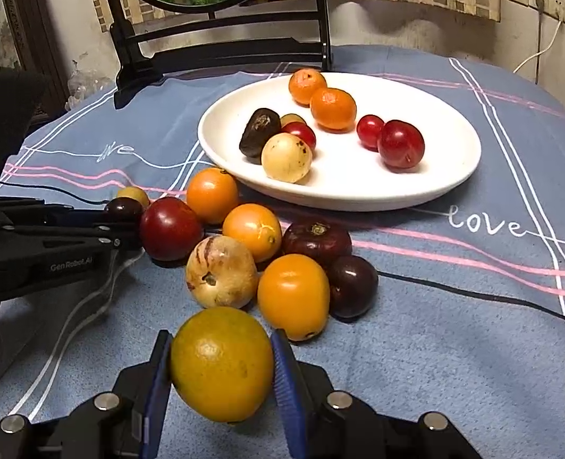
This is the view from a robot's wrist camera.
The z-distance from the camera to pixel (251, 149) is 0.26 meters.
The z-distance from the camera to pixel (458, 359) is 0.14 meters.
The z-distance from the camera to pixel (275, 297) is 0.15 meters.
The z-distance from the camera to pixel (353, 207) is 0.20 meters.
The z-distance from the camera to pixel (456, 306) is 0.16 meters.
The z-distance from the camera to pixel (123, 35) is 0.45 meters.
